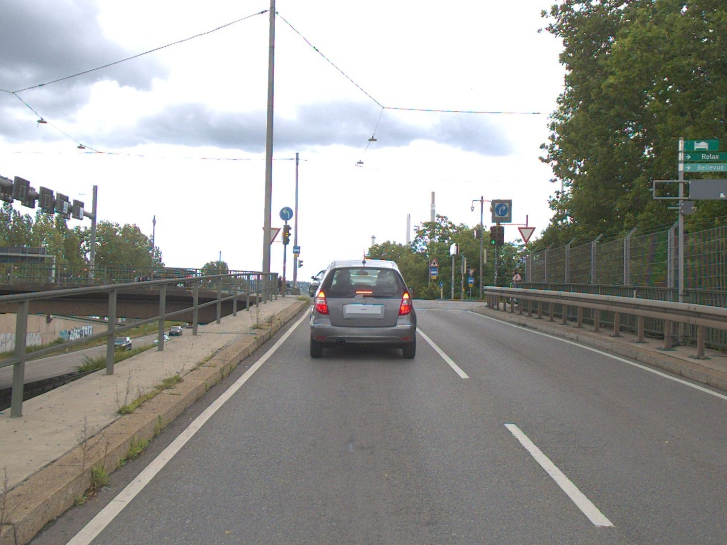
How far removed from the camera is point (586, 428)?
7477 millimetres

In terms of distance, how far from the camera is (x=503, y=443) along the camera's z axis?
6806 millimetres

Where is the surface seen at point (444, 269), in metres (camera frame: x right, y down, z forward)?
(8.01, -0.29, 77.22)

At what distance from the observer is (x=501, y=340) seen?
1625 centimetres

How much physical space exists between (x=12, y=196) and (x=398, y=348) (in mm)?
40027

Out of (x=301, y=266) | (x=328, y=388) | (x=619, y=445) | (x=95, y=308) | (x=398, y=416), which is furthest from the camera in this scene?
(x=301, y=266)

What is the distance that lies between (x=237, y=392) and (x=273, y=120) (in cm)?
2385

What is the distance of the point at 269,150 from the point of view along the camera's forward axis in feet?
104

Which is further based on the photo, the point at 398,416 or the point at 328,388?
the point at 328,388

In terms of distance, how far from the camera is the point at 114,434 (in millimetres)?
6205

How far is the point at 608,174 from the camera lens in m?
22.8

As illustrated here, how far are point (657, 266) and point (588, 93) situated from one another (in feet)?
25.3

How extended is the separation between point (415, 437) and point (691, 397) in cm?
414

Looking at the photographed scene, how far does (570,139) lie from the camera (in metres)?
24.5

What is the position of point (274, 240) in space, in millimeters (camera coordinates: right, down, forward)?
(-3960, -1375, 35242)

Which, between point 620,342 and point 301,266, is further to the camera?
point 301,266

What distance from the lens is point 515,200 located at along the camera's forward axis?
35.4m

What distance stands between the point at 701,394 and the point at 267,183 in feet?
79.2

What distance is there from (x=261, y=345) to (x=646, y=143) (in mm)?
15782

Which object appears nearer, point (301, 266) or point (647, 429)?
point (647, 429)

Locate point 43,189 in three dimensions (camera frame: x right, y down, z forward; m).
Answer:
(-19.62, -4.89, 48.98)

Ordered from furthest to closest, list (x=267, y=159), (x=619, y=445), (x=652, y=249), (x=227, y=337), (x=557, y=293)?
(x=267, y=159) > (x=557, y=293) > (x=652, y=249) > (x=227, y=337) > (x=619, y=445)

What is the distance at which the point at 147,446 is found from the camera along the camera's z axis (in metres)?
6.39
